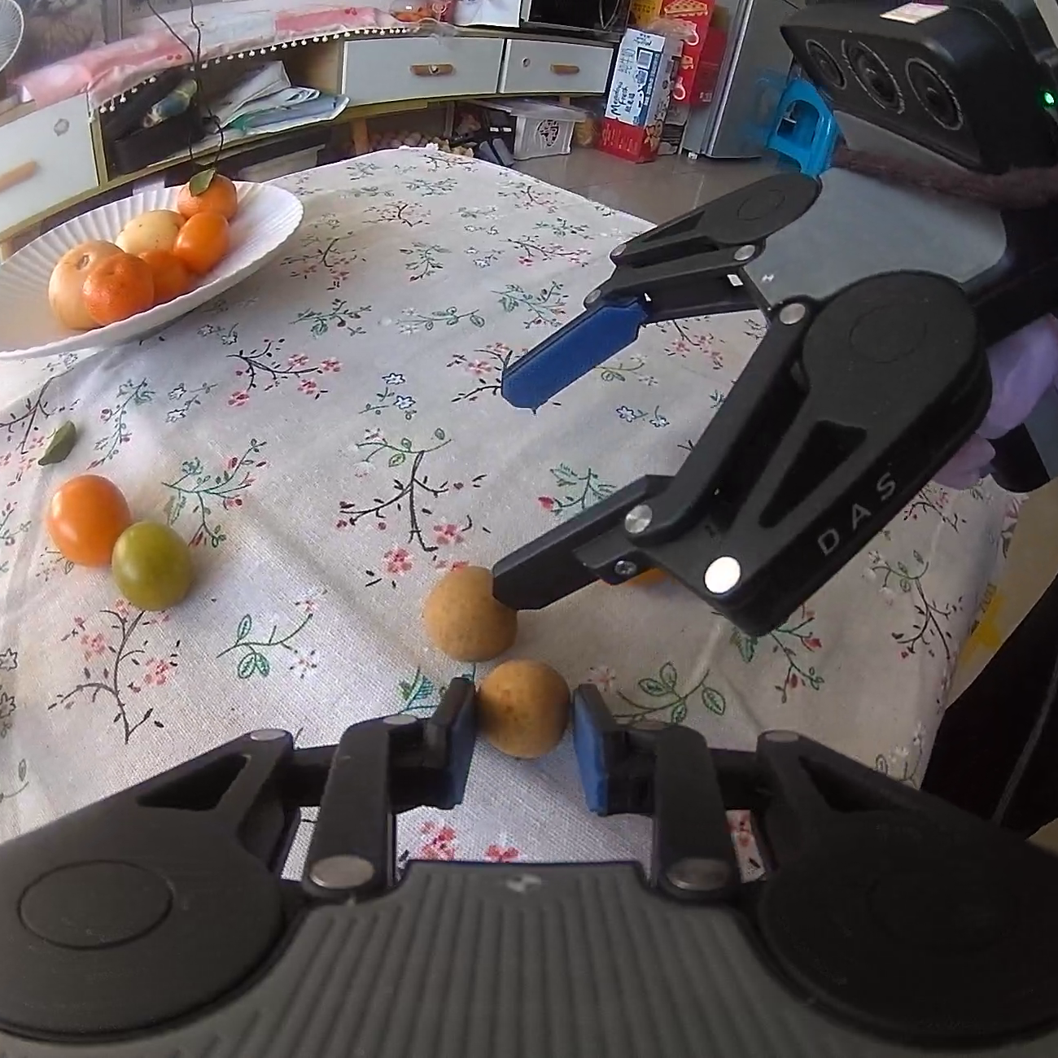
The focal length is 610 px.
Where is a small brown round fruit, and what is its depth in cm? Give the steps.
Location: (521, 696)
Edges: (517, 757), (527, 660)
Apparent size = √((527 − 517)² + (757 − 660)²) = 98 px
True size ≈ 2.5 cm
Depth = focal length × true size / apparent size = 610 × 2.5 / 98 = 15.6 cm
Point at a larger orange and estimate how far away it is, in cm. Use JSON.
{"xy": [86, 516], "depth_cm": 17.1}
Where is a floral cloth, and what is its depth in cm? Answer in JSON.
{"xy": [321, 427], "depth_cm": 23.2}
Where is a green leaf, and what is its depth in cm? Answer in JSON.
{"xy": [59, 446], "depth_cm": 21.0}
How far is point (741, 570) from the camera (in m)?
0.10
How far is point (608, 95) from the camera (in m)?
1.49
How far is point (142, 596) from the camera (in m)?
0.17
